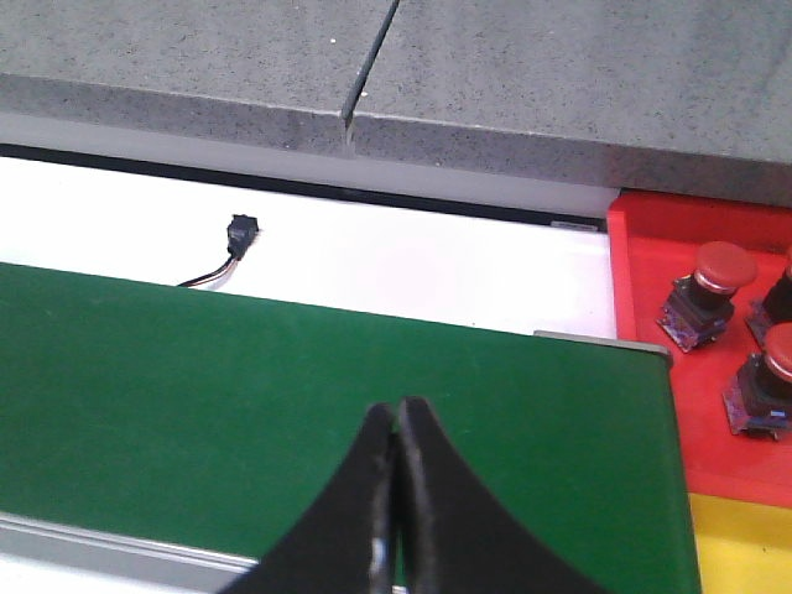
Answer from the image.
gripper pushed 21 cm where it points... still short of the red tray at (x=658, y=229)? Yes.
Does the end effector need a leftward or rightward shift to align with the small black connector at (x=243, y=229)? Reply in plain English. For alignment with the small black connector at (x=243, y=229), the direction of travel is left.
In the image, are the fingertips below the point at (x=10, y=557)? No.
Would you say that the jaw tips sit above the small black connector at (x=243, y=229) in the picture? No.
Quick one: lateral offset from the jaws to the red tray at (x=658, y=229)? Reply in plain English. Compared with the fingertips, the red tray at (x=658, y=229) sits off to the side by 21.0 cm right.
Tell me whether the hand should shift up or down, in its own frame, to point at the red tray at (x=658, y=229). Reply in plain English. For pointing at the red tray at (x=658, y=229), the required vertical shift in the tool frame is down.
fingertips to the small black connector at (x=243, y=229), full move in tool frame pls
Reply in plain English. Using the gripper's own axes, the move from the fingertips to the small black connector at (x=243, y=229) is 12.8 cm left, 6.3 cm down and 38.2 cm forward.
